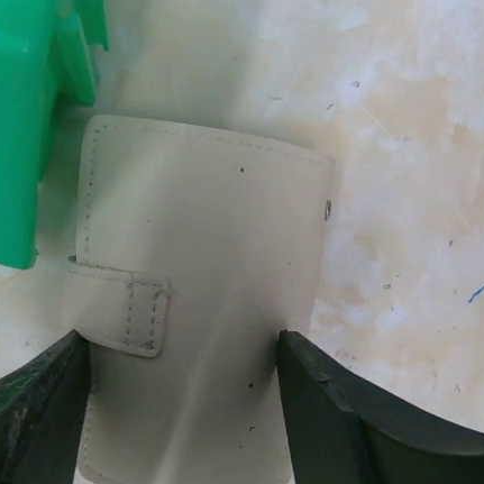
Question: The gripper must shift which way to line up with the green bin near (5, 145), left or right? Reply in plain English.
Answer: Left!

Question: Check the distance from my fingertips to the card holder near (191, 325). Reply in plain English.
Answer: The fingertips are 1.5 cm from the card holder.

Question: What's the depth to the green bin? Reply in plain English.
Answer: 9.4 cm, roughly.

